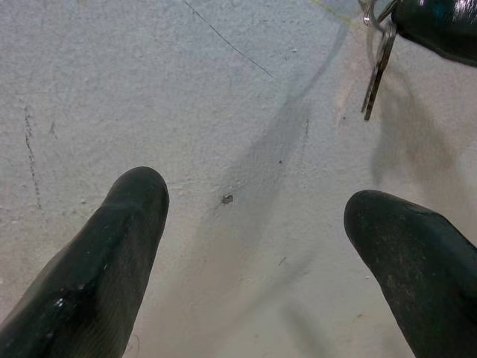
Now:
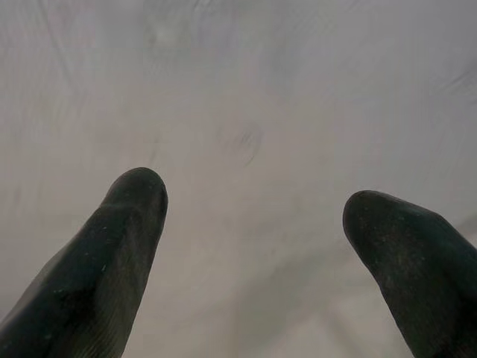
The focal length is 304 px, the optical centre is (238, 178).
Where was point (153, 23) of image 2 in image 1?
hidden
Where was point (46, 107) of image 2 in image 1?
out of view
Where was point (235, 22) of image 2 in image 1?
hidden
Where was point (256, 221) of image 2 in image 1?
out of view
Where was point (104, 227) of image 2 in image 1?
on the gripper
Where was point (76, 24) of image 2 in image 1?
out of view
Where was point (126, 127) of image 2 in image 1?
out of view
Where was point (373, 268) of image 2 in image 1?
on the gripper
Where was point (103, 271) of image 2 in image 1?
on the gripper
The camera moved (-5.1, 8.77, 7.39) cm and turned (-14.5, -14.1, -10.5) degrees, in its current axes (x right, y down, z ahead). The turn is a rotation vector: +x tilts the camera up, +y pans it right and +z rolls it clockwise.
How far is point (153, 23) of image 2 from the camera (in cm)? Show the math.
Match in image 1: hidden, so can't triangulate
Estimated depth ≈ 15.4 cm
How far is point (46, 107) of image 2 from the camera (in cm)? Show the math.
Match in image 1: out of view, so can't triangulate
Estimated depth ≈ 18.8 cm
